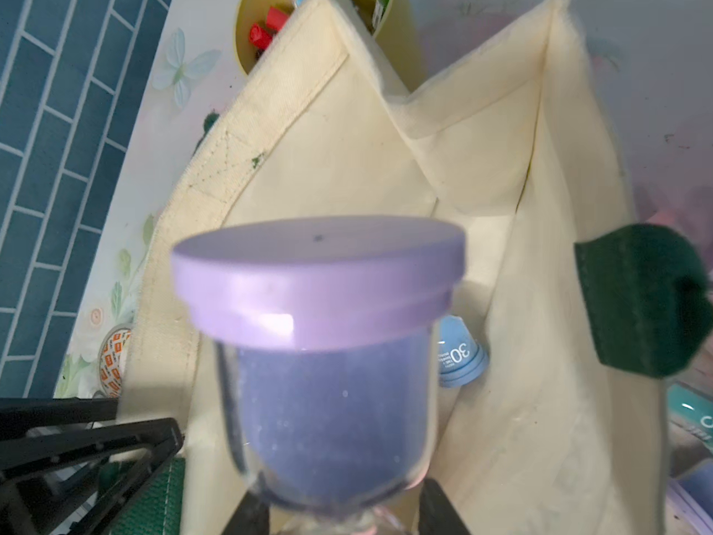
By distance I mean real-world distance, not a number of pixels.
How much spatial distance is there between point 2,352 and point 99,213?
0.718 feet

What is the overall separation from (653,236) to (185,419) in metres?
0.20

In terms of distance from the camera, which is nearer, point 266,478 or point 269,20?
point 266,478

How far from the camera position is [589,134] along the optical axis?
11.9cm

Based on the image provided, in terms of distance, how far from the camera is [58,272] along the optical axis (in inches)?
20.18

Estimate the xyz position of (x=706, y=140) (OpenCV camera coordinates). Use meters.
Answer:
(0.256, -0.086, 0.294)

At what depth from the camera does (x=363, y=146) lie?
0.657 feet

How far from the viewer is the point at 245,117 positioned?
168 millimetres

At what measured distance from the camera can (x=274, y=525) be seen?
82mm

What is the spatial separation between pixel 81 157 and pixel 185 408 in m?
0.50

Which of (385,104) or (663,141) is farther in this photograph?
(663,141)

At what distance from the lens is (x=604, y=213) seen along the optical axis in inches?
4.63

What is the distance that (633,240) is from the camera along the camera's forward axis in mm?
105

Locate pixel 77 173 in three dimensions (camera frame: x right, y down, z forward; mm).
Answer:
(-399, -125, 508)

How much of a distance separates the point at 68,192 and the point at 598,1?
0.65 meters

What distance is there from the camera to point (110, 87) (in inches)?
20.61

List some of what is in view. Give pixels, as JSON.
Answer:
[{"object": "purple hourglass", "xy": [320, 340]}]

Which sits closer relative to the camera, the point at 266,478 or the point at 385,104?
the point at 266,478
